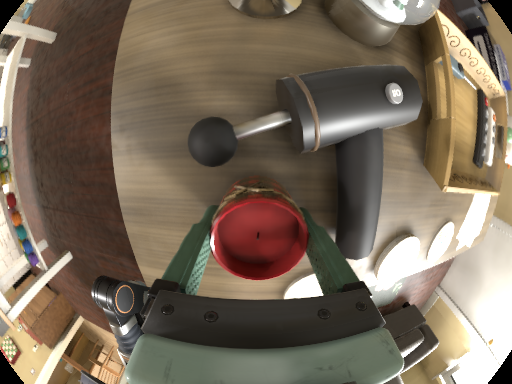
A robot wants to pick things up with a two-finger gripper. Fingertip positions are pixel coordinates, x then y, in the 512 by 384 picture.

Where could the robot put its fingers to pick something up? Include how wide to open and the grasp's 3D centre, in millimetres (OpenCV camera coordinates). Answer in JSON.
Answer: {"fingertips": [[299, 61], [322, 163]], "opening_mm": 86, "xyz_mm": [44, -63, 127]}

